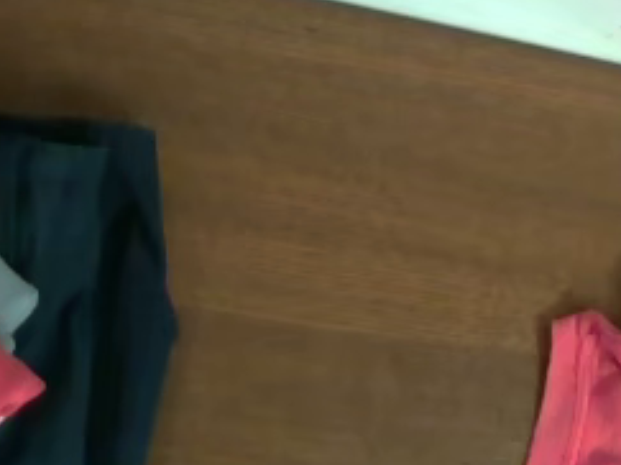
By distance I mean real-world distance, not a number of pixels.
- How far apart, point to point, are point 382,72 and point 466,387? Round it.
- 6 in
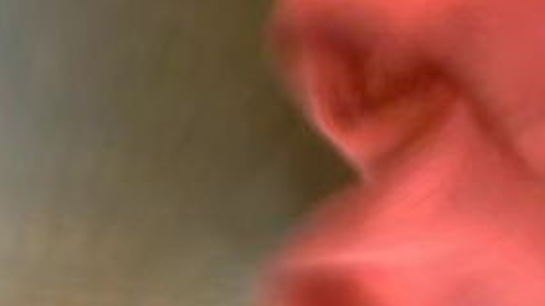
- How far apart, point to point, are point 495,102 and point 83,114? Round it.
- 2 in
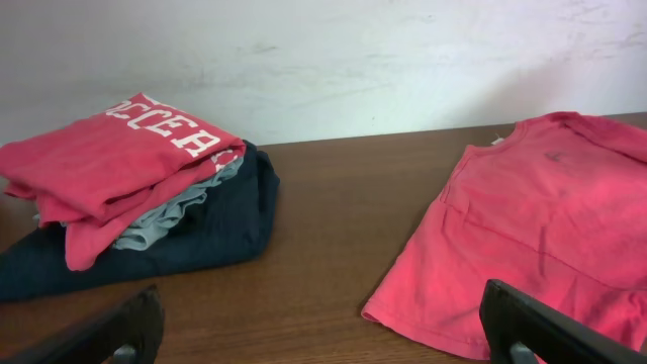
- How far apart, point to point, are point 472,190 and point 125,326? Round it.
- 17 in
